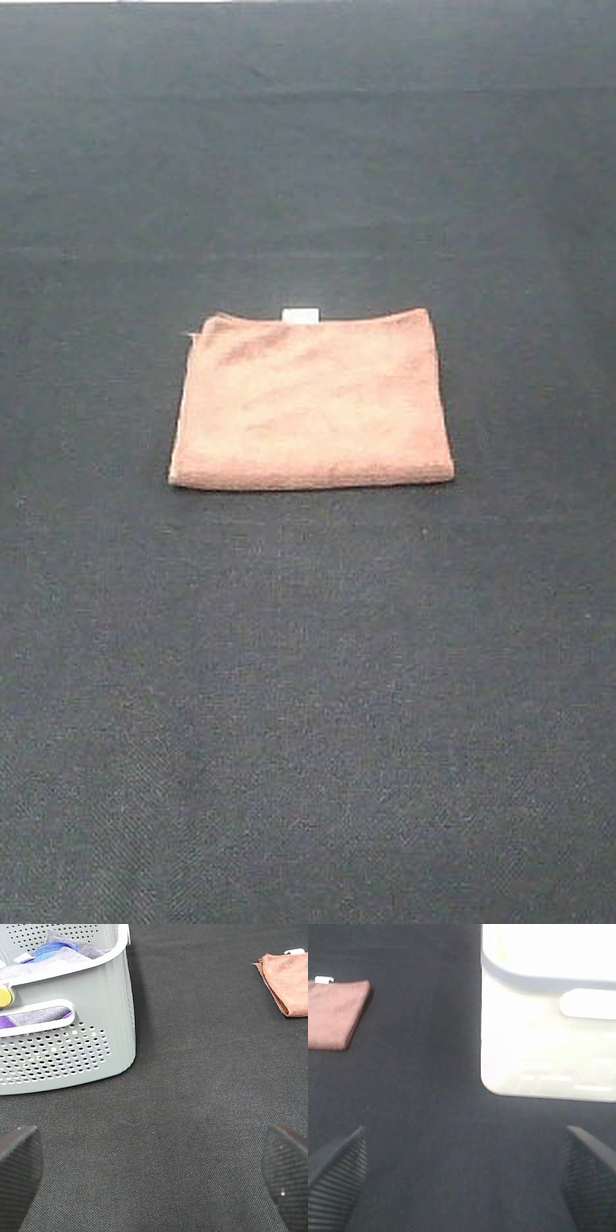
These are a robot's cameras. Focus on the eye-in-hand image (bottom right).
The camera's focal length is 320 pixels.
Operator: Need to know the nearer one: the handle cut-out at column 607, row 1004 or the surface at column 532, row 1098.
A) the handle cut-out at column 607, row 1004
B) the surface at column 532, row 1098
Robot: A)
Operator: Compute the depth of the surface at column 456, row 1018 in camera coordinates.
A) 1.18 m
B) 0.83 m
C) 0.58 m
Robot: C)
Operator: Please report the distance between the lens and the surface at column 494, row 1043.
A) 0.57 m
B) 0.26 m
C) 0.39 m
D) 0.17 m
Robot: C)
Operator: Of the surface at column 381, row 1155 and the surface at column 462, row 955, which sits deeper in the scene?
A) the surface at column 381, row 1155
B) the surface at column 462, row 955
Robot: B)
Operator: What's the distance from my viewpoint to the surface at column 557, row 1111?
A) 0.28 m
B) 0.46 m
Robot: B)
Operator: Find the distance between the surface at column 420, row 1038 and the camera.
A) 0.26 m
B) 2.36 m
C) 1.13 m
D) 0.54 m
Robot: D)
